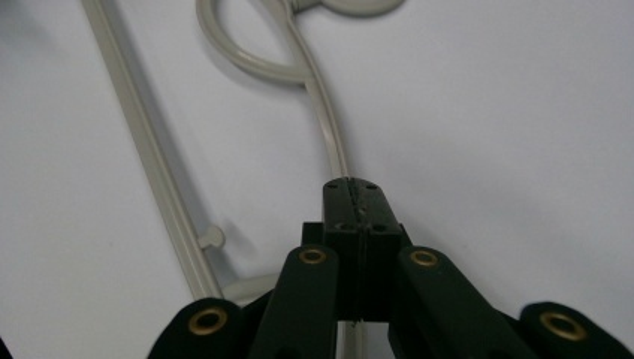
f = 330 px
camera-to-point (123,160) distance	16.9 cm.
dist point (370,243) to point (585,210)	13.4 cm.
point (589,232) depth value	14.4 cm.
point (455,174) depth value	15.8 cm.
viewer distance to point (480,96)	17.4 cm.
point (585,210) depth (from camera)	14.8 cm.
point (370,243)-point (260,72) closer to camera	Point (370,243).
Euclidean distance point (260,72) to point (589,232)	17.8 cm.
